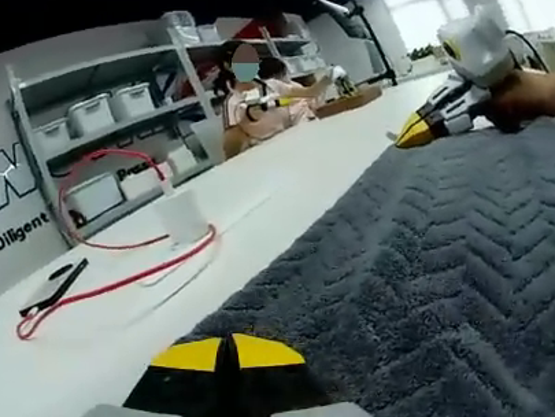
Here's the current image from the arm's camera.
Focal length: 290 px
the small white box @ (178, 214) camera depth: 1.0 ft
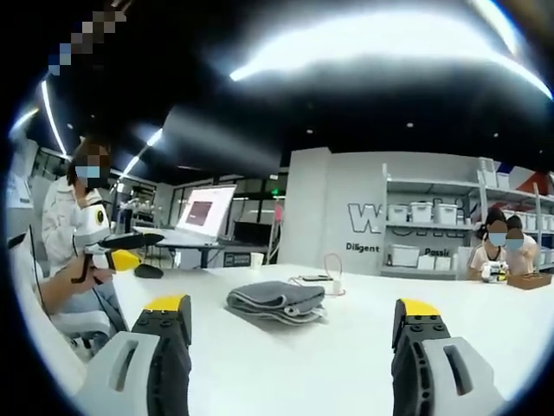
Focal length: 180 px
the dark mouse @ (149, 270) camera depth: 1.4 ft
